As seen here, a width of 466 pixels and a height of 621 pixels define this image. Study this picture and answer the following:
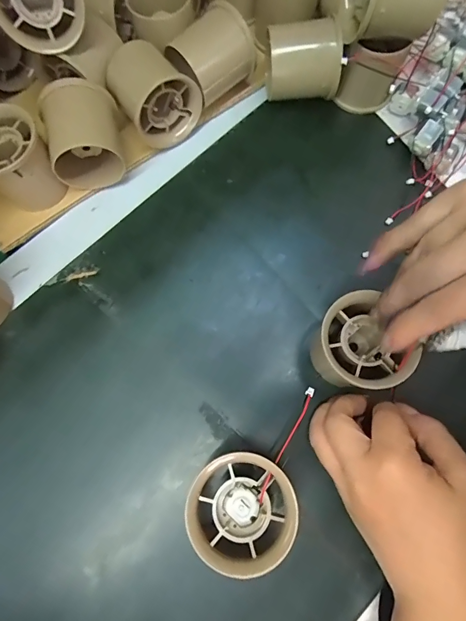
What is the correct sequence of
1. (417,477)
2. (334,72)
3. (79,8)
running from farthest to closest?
(334,72), (79,8), (417,477)

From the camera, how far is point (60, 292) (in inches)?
10.48

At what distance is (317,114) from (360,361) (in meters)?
0.22

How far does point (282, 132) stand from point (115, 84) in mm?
137

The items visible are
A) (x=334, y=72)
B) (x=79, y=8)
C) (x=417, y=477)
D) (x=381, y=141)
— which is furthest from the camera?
(x=381, y=141)

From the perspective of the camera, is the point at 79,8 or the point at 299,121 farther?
the point at 299,121

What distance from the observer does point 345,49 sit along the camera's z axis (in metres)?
0.26

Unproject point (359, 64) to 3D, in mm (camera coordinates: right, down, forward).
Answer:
(92, -180, 264)

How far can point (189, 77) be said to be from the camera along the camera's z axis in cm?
26.2

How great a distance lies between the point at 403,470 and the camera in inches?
6.89

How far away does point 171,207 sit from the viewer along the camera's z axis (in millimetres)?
284

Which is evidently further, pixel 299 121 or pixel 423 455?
pixel 299 121

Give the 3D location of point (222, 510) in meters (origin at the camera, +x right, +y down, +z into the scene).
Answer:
(-0.006, 0.106, 0.192)

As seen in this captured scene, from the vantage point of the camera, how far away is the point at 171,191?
28.5 centimetres

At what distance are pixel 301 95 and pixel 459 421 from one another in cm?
27.3

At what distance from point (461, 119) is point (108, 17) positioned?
286 mm

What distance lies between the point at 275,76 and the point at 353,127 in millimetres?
80

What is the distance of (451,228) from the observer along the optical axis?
0.533 ft

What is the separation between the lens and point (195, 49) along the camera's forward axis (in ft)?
0.99

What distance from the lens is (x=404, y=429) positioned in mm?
190

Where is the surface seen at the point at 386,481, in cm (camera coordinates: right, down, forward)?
(7.5, 8.3, 17.6)

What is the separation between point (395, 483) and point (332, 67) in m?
0.28
